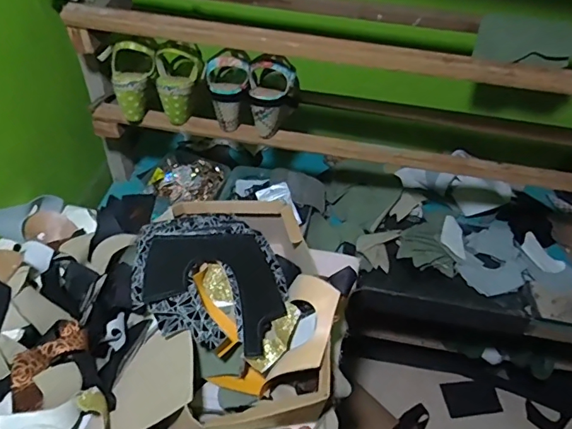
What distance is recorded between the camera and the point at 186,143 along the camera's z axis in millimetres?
1260

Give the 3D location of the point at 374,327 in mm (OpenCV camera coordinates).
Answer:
(254, 323, 1362)

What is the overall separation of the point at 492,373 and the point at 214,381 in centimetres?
119.2

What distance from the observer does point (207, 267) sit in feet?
2.26

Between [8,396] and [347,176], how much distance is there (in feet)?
2.59

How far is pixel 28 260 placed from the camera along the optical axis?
27.78 inches

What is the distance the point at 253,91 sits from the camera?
856mm

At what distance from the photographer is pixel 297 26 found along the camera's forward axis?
3.288ft

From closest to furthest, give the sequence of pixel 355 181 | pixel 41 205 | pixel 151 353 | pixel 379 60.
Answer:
1. pixel 151 353
2. pixel 379 60
3. pixel 41 205
4. pixel 355 181

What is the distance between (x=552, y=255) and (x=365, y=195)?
44.1 centimetres

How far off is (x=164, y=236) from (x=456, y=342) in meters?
0.97

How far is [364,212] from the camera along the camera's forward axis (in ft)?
3.66

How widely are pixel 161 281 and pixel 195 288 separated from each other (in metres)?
0.05

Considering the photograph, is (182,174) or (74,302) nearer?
(74,302)

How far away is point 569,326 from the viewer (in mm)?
967

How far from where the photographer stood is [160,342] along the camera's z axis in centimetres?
64.9

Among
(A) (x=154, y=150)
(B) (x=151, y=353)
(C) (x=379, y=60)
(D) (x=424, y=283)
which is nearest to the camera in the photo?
(B) (x=151, y=353)

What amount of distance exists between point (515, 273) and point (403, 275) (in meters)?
0.24

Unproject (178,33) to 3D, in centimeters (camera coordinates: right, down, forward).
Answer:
(-18.0, -30.2, 79.7)

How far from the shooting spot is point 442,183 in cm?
117.2

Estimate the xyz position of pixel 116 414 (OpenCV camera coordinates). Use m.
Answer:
(-0.224, 0.265, 0.633)

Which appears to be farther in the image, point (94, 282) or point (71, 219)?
point (71, 219)
